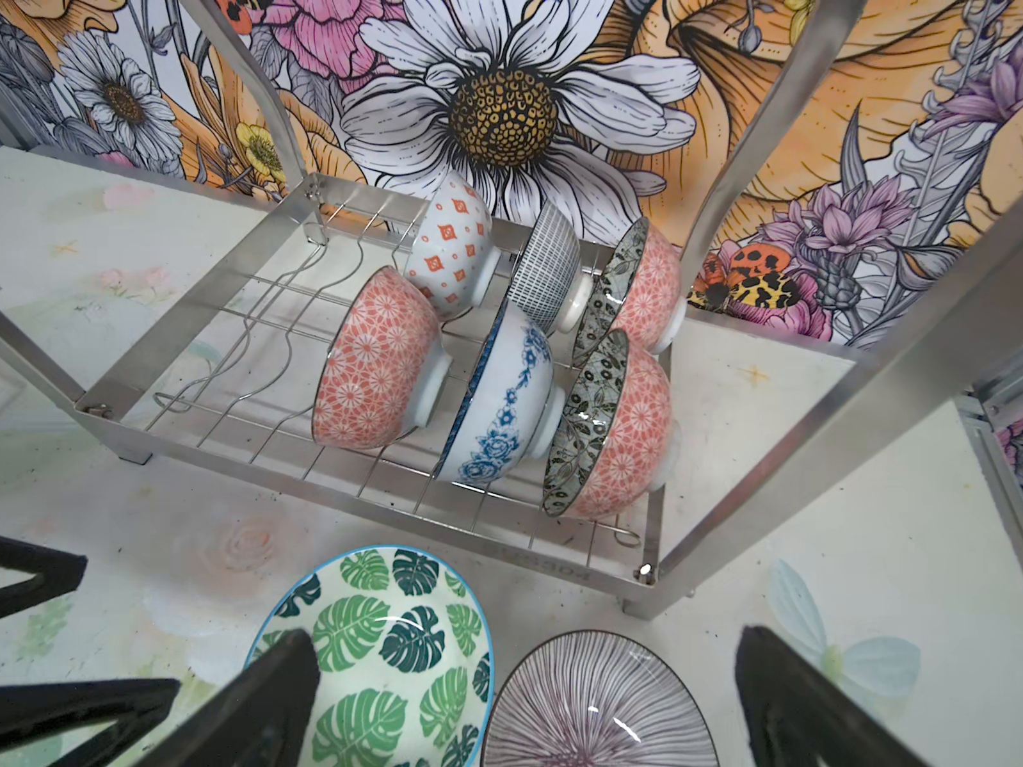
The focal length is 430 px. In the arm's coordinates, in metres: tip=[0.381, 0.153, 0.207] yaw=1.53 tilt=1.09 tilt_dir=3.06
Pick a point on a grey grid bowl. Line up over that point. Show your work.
Grey grid bowl: pixel (546, 266)
Spot straight below the gripper: (500, 699)
Offset right in the image ≈ 0.024 m
Offset up in the image ≈ 0.236 m
Image right, in the arm's axes = (cos(yaw), sin(yaw)) = (cos(1.53), sin(1.53)) = (0.041, 0.999)
Image up, in the arm's axes = (-sin(yaw), cos(yaw)) = (-0.999, 0.041)
Move = offset right × image right + offset up × image up = 0.024 × (0.041, 0.999) + 0.236 × (-0.999, 0.041) = (-0.235, 0.034) m
New position = tip + move = (0.381, 0.153) + (-0.235, 0.034) = (0.146, 0.187) m
Distance to move = √((-0.235)² + 0.034²) = 0.237 m
Lined up before moving (within 0.02 m)? 0.237 ≥ 0.02, so no
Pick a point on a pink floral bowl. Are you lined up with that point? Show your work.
Pink floral bowl: pixel (376, 359)
Spot straight below the gripper: (500, 699)
Offset right in the image ≈ -0.074 m
Offset up in the image ≈ 0.143 m
Image right, in the arm's axes = (cos(yaw), sin(yaw)) = (cos(1.53), sin(1.53)) = (0.041, 0.999)
Image up, in the arm's axes = (-sin(yaw), cos(yaw)) = (-0.999, 0.041)
Move = offset right × image right + offset up × image up = -0.074 × (0.041, 0.999) + 0.143 × (-0.999, 0.041) = (-0.146, -0.068) m
New position = tip + move = (0.381, 0.153) + (-0.146, -0.068) = (0.235, 0.085) m
Distance to move = √((-0.146)² + (-0.068)²) = 0.161 m
Lined up (within 0.02 m)? 0.161 ≥ 0.02, so no
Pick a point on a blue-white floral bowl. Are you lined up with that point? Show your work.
Blue-white floral bowl: pixel (502, 399)
Spot straight below the gripper: (500, 699)
Offset right in the image ≈ -0.004 m
Offset up in the image ≈ 0.120 m
Image right, in the arm's axes = (cos(yaw), sin(yaw)) = (cos(1.53), sin(1.53)) = (0.041, 0.999)
Image up, in the arm's axes = (-sin(yaw), cos(yaw)) = (-0.999, 0.041)
Move = offset right × image right + offset up × image up = -0.004 × (0.041, 0.999) + 0.120 × (-0.999, 0.041) = (-0.120, 0.001) m
New position = tip + move = (0.381, 0.153) + (-0.120, 0.001) = (0.261, 0.154) m
Distance to move = √((-0.120)² + 0.001²) = 0.120 m
Lined up (within 0.02 m)? 0.120 ≥ 0.02, so no
